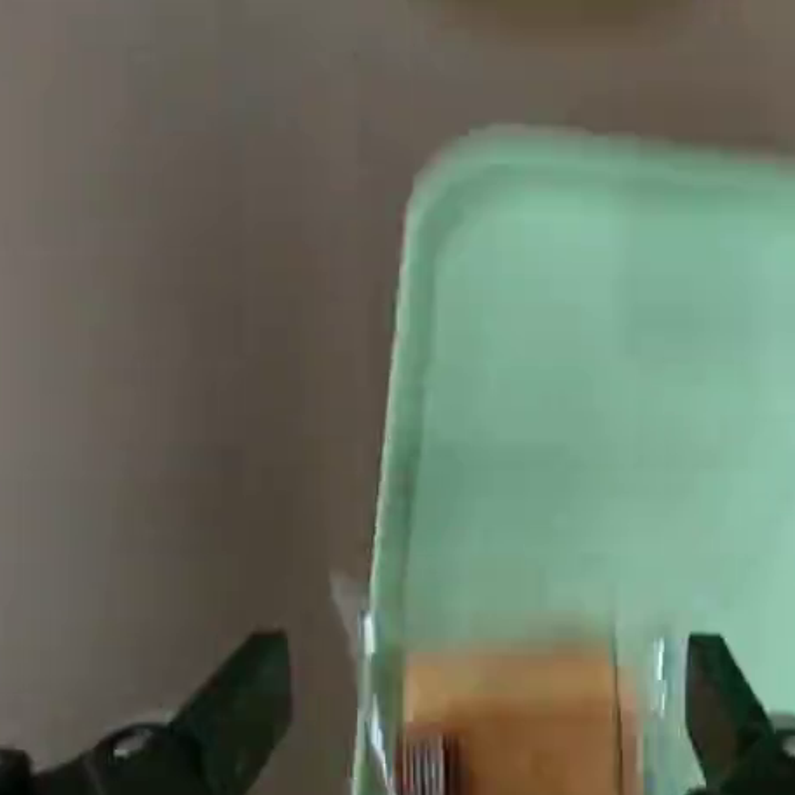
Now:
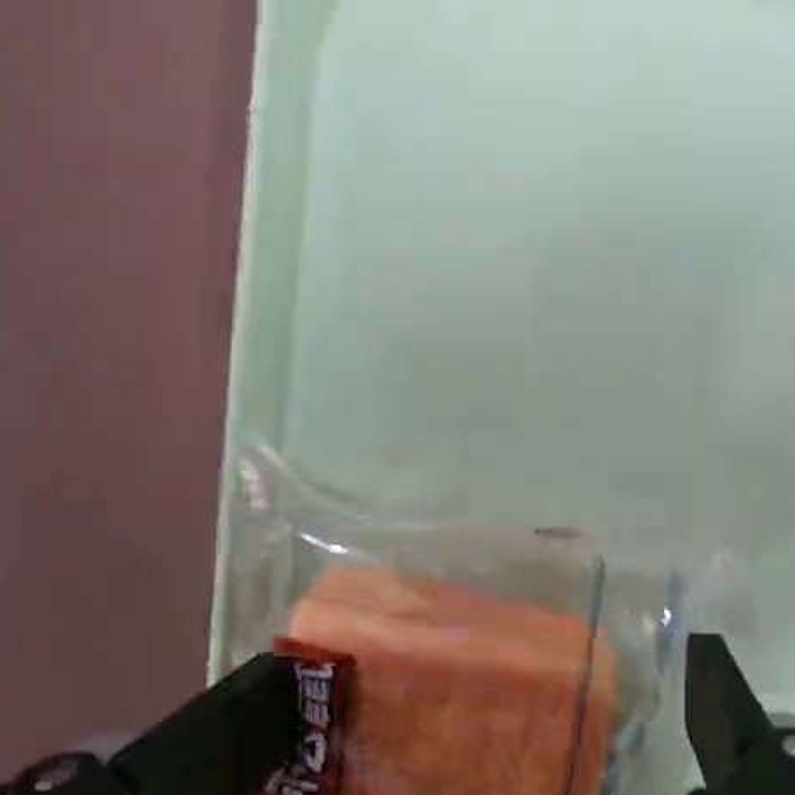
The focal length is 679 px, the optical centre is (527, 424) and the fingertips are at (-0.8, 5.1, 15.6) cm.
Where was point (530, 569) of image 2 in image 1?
[563, 629]
